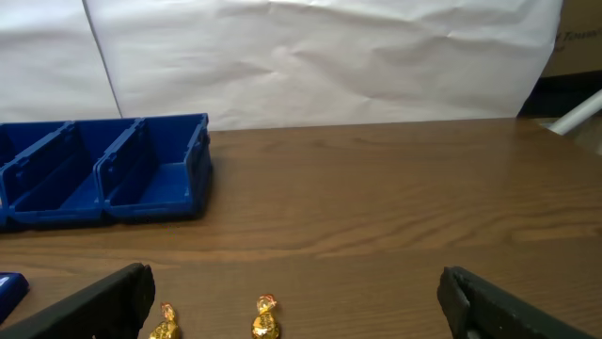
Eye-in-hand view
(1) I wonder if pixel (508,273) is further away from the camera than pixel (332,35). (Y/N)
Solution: N
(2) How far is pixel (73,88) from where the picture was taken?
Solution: 54.2 cm
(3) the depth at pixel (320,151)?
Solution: 52.9 cm
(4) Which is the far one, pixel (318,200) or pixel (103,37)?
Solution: Pixel (103,37)
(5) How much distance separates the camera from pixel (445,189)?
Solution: 42.6 cm
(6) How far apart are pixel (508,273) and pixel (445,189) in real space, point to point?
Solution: 14.7 cm
